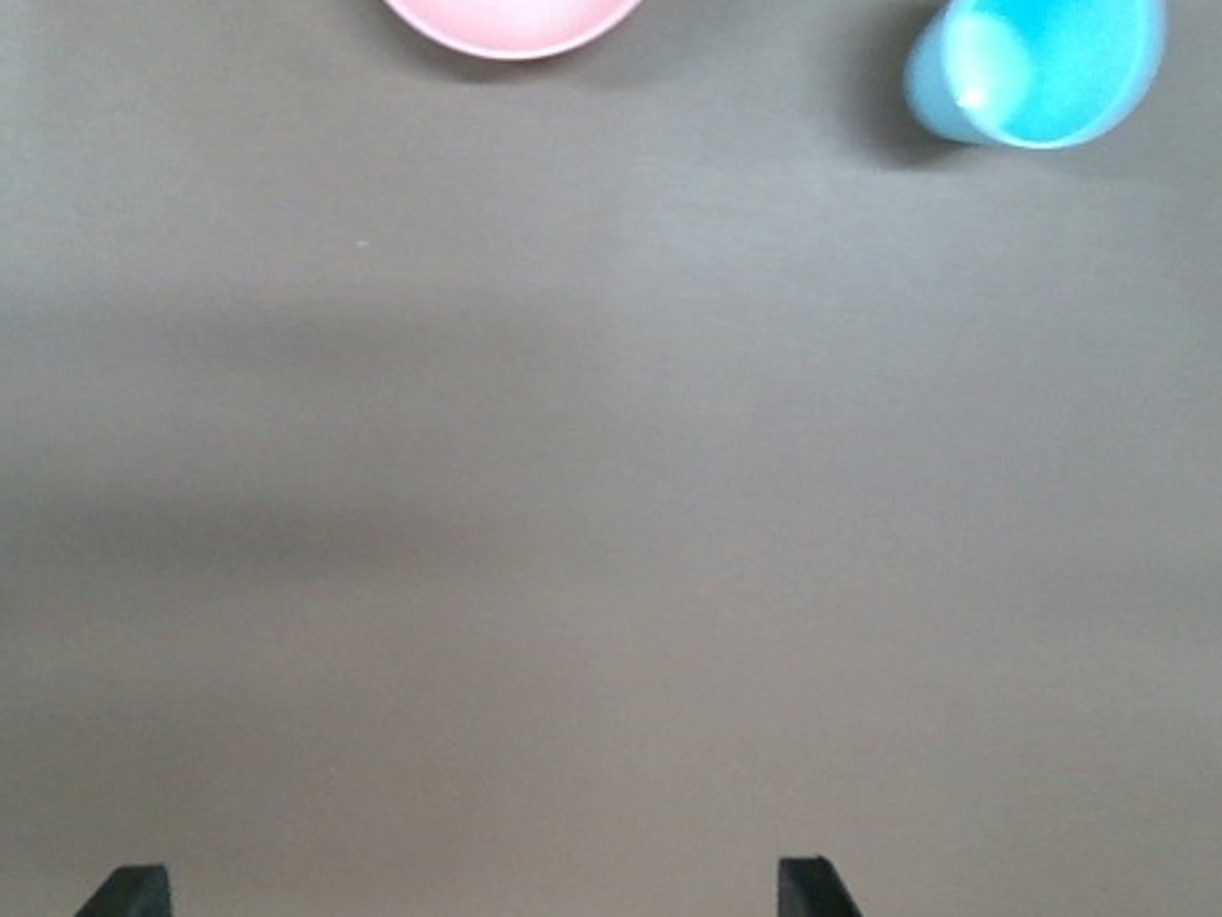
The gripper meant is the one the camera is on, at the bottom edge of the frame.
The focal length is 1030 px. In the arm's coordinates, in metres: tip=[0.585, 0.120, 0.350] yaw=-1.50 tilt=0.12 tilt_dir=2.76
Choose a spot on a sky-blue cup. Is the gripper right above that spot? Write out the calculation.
Sky-blue cup: pixel (1040, 54)
Where the gripper would land: (556, 459)
Gap right in the image ≈ 0.214 m
Gap up in the image ≈ 0.181 m
Image right, in the arm's axes = (cos(yaw), sin(yaw)) = (cos(-1.50), sin(-1.50)) = (0.071, -0.997)
Image up, in the arm's axes = (-sin(yaw), cos(yaw)) = (0.997, 0.071)
Move = gap right × image right + gap up × image up = 0.214 × (0.071, -0.997) + 0.181 × (0.997, 0.071) = (0.196, -0.201) m
Goal = tip + move = (0.585, 0.120) + (0.196, -0.201) = (0.781, -0.081) m
Length of the move = √(0.196² + (-0.201)²) = 0.281 m
Lined up (within 0.02 m)? 0.281 ≥ 0.02, so no
